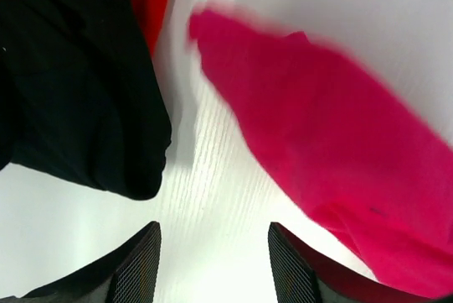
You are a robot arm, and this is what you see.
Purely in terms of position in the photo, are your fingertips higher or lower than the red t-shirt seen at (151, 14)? Lower
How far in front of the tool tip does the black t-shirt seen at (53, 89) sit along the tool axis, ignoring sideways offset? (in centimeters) 10.1 cm
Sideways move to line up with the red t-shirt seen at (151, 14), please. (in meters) Left: 0.043 m
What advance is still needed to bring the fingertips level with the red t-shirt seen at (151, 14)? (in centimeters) 15.7 cm
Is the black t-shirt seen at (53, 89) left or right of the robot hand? Left
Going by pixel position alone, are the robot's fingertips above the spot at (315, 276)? Yes
